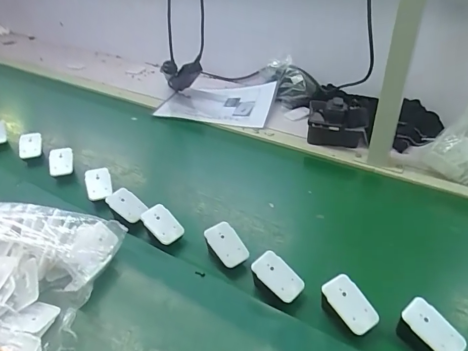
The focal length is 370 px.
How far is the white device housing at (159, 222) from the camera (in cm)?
59.5
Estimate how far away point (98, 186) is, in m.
0.662
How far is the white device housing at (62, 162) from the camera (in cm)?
71.9
